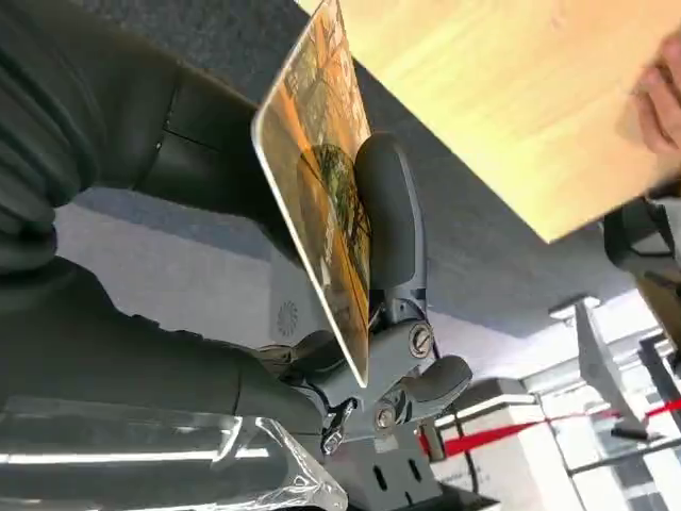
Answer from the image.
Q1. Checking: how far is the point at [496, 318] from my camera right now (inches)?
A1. 122 inches

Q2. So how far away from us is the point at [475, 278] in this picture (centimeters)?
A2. 247 centimeters

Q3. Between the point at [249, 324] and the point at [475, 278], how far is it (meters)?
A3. 1.21 meters

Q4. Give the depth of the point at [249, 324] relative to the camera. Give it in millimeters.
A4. 2275 millimeters

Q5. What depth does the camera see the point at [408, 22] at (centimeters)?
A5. 26 centimeters

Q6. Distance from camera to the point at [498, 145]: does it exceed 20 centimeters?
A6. yes

